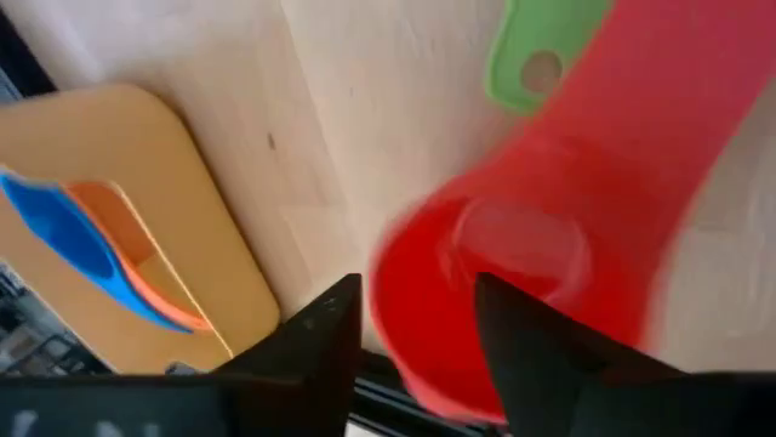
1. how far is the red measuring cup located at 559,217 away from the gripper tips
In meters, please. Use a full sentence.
The gap from the gripper tips to the red measuring cup located at 559,217 is around 0.044 m.
